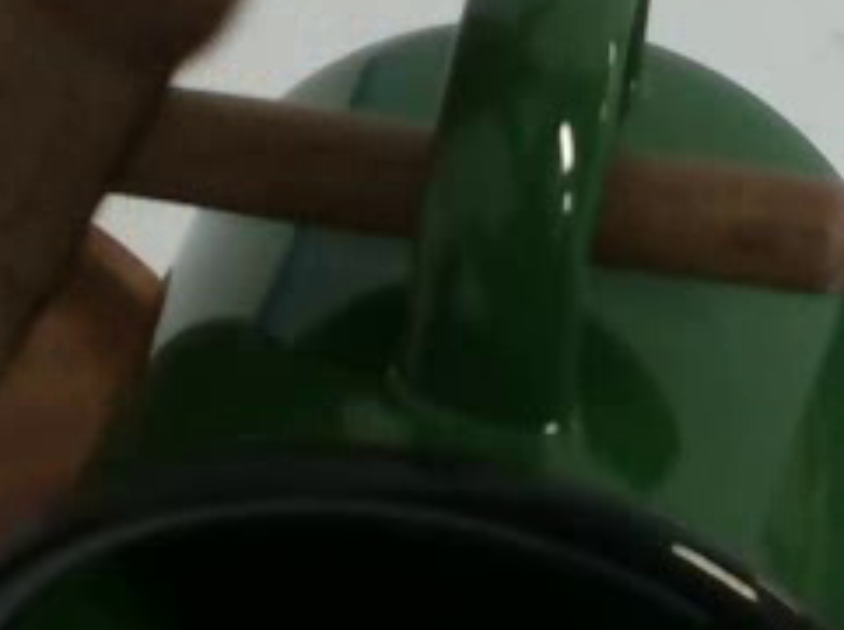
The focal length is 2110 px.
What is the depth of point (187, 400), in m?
0.162
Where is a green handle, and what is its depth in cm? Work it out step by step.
Position in the image: (544, 61)
Endpoints: (435, 133), (607, 166)
Size in pixels = √((607 - 435)² + (166 - 133)²) = 175 px
Real size ≈ 1.3 cm
Distance from the camera = focal length × real size / size in pixels = 2110 × 1.3 / 175 = 15.7 cm
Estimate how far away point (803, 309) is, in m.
0.185
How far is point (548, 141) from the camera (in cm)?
15.3
